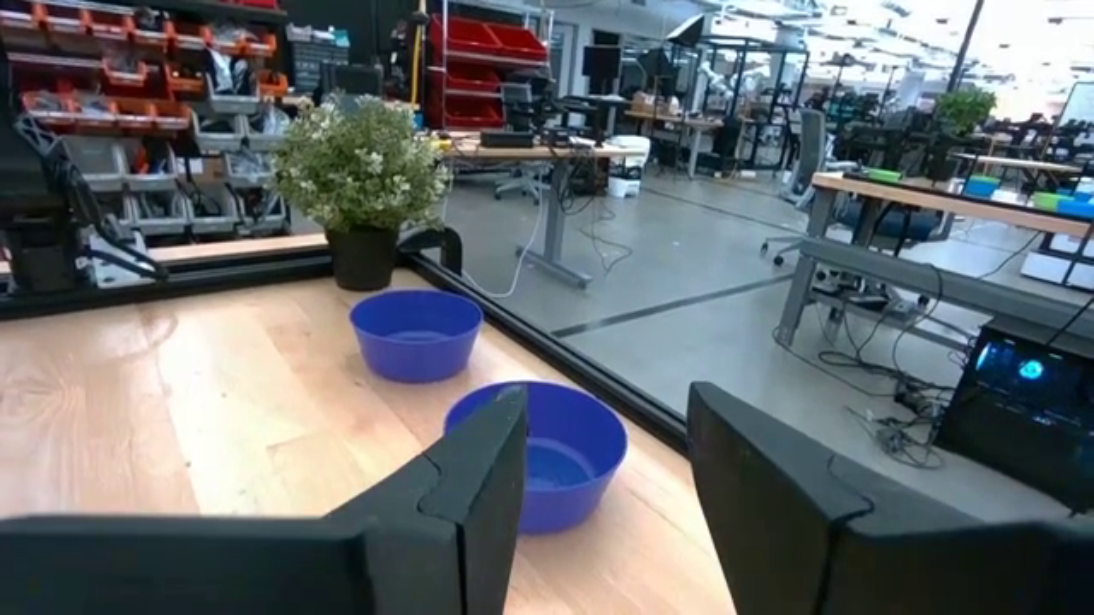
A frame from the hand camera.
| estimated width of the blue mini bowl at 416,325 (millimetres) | 101 |
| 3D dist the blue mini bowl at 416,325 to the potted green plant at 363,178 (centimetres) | 16.4 |
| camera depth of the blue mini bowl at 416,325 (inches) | 22.0 |
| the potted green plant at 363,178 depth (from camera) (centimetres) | 57.0 |
